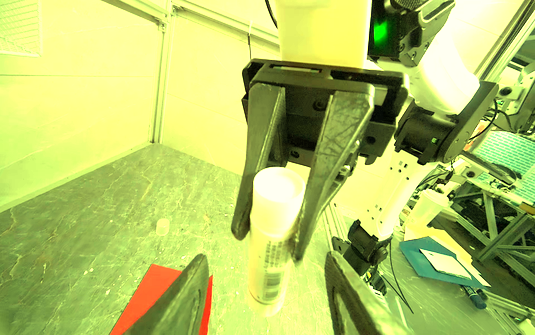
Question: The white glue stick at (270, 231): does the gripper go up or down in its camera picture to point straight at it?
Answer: up

